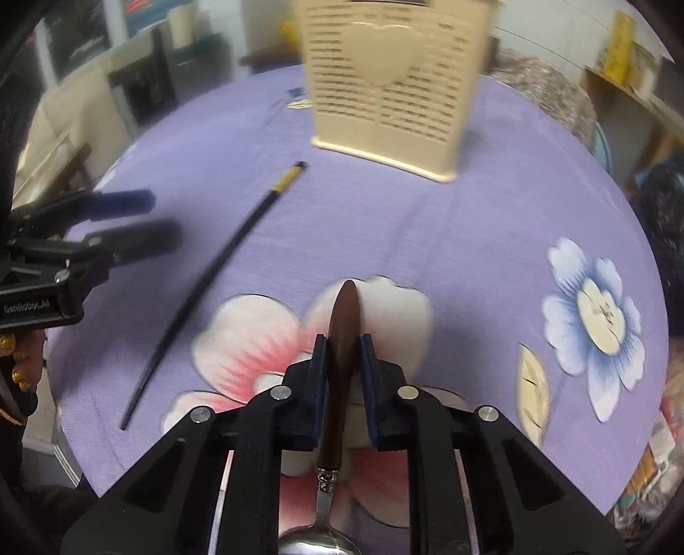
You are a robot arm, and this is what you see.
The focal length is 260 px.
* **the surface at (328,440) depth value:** 10cm.
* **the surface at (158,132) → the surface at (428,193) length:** 40cm.
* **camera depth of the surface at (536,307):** 13cm.
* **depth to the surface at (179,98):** 65cm.
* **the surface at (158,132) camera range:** 29cm.
